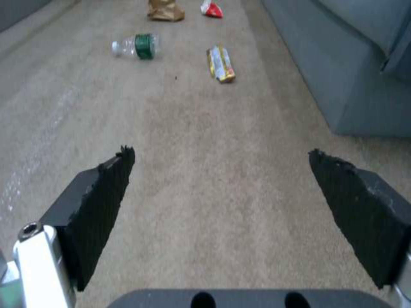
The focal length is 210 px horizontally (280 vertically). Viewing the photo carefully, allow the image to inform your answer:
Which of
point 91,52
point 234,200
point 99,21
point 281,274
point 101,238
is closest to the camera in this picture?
point 101,238

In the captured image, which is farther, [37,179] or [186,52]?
[186,52]

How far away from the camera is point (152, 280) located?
32.1cm

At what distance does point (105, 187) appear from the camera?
85 mm

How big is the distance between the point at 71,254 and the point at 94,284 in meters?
0.305

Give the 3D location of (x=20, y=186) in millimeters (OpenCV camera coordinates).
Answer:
(-378, 47, 420)

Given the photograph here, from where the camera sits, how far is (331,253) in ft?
1.149

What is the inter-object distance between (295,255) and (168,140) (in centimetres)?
32.7

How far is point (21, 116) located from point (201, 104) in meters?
0.486

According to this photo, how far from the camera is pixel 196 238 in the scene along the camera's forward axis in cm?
36.2

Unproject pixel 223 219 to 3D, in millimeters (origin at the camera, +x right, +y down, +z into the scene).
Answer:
(32, 89, 385)

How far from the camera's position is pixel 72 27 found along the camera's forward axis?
0.964 metres

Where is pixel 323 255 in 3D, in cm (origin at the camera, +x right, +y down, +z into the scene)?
(19.7, 12.7, 34.8)

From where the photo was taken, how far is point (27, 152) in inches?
18.80

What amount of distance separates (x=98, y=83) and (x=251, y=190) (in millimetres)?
549

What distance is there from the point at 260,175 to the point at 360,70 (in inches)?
10.64

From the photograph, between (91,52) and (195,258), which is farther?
(91,52)

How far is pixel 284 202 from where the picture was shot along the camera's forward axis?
1.342 ft

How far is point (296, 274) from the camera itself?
33.0cm

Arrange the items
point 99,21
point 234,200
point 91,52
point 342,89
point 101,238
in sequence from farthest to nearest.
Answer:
point 99,21, point 91,52, point 342,89, point 234,200, point 101,238

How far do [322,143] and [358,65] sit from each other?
14.6 cm

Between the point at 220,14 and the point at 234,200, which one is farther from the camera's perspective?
the point at 220,14

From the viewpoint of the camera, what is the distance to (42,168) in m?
0.450
